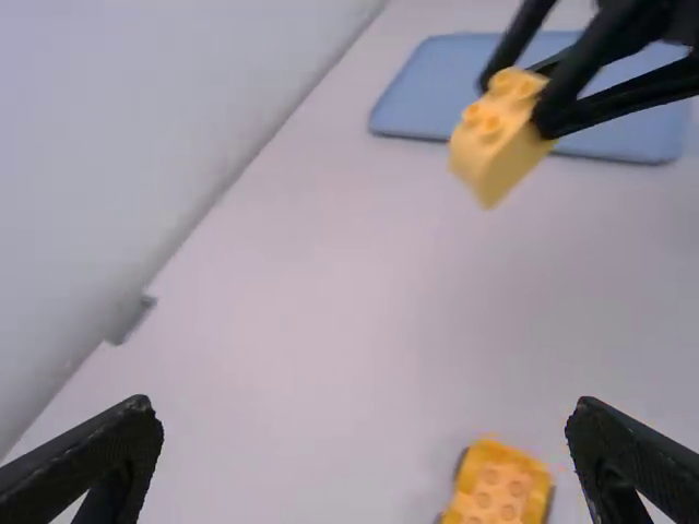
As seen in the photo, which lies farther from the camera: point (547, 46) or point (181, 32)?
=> point (547, 46)
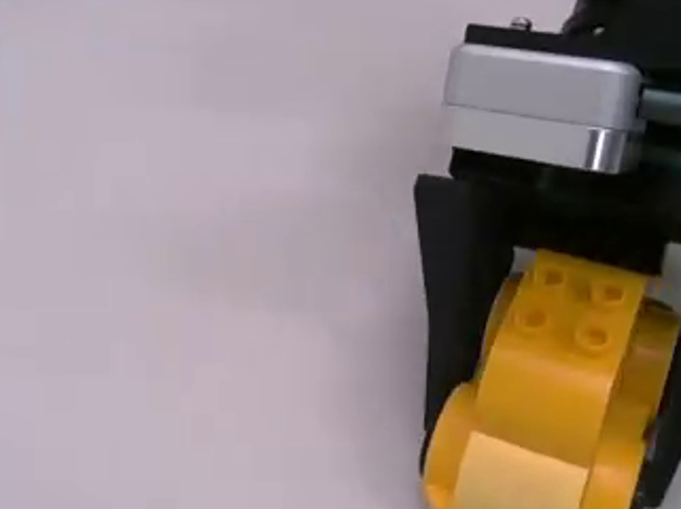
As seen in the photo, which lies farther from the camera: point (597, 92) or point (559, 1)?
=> point (559, 1)
